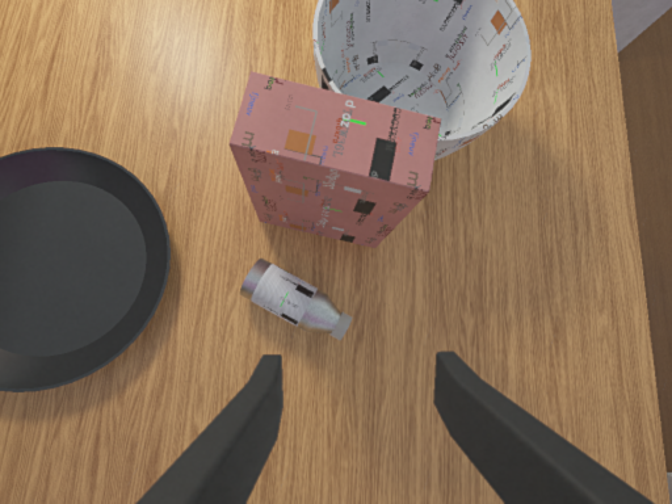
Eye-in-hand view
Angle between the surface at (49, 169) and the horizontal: 30°
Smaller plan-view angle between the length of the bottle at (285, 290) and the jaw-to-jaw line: 29°
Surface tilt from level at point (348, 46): 73°
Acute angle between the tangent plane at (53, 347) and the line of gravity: 90°
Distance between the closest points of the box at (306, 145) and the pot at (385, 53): 0.017 m
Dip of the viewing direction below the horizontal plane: 78°
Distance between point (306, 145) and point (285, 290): 0.182 m
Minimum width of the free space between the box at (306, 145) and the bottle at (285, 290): 0.048 m
